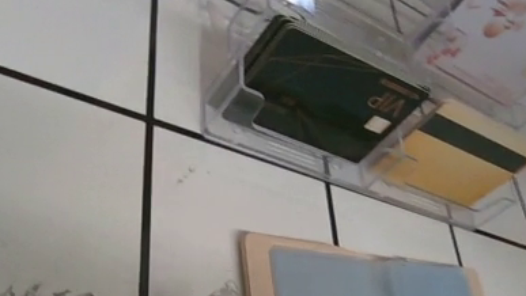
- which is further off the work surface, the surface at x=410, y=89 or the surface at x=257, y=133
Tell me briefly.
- It's the surface at x=410, y=89.
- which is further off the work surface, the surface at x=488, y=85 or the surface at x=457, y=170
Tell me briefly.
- It's the surface at x=488, y=85.
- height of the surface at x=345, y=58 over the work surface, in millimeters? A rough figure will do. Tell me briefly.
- Its height is 54 millimeters.
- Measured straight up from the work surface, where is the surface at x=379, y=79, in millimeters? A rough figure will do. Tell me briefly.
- Its height is 53 millimeters.
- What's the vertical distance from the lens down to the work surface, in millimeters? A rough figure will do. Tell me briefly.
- The camera is at 167 millimeters.
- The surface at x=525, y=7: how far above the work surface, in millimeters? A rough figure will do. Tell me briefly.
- Its height is 94 millimeters.
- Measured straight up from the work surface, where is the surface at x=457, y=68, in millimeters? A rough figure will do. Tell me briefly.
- It's 54 millimeters up.
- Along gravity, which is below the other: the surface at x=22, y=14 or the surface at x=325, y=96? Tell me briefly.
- It's the surface at x=22, y=14.
